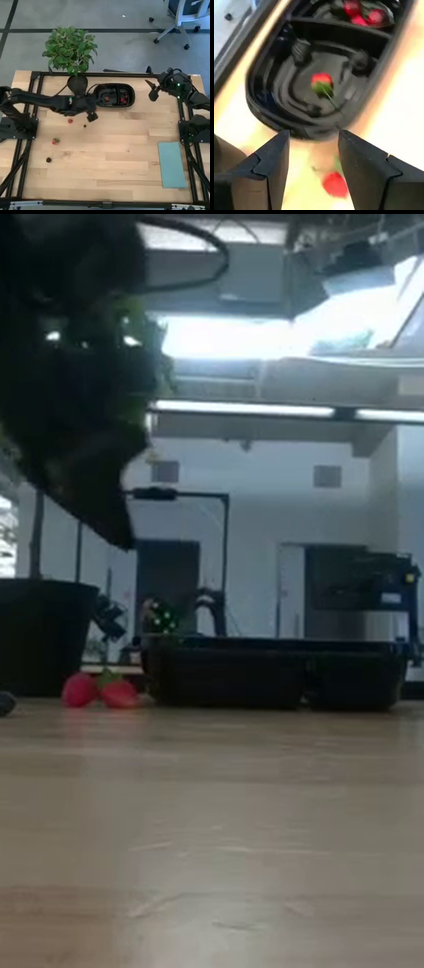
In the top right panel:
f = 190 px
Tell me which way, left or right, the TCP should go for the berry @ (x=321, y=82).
The side of the gripper that the berry @ (x=321, y=82) is on is the right.
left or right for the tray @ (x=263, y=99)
Horizontally, the tray @ (x=263, y=99) is offset from the gripper to the left.
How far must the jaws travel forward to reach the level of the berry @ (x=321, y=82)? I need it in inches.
The forward offset of the berry @ (x=321, y=82) from the gripper's fingertips along the gripper's axis is 5.0 in.
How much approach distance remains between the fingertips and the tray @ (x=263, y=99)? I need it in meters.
Looking down the gripper's axis, the fingertips are behind the tray @ (x=263, y=99) by 0.137 m.
